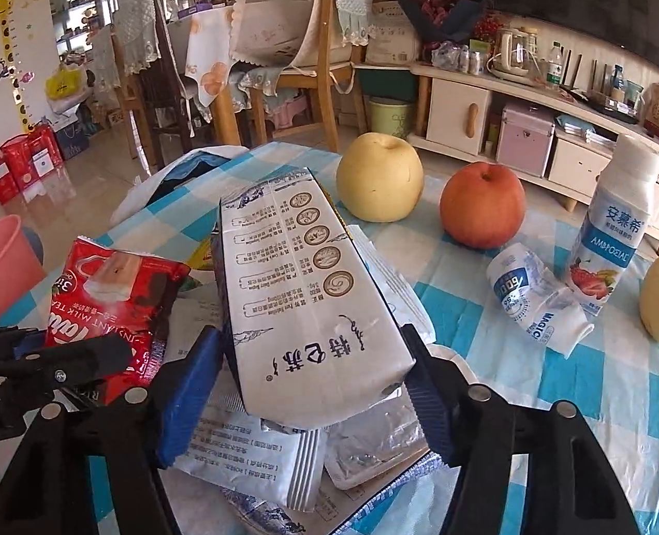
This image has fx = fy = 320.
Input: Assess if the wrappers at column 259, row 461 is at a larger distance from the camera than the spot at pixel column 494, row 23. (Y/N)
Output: N
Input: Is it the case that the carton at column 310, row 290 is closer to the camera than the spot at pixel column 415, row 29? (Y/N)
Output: Y
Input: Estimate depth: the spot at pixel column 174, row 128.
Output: 131.3 cm
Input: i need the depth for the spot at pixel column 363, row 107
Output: 147.7 cm
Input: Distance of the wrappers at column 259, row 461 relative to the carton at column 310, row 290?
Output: 7.5 cm
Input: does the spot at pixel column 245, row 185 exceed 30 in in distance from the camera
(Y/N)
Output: N
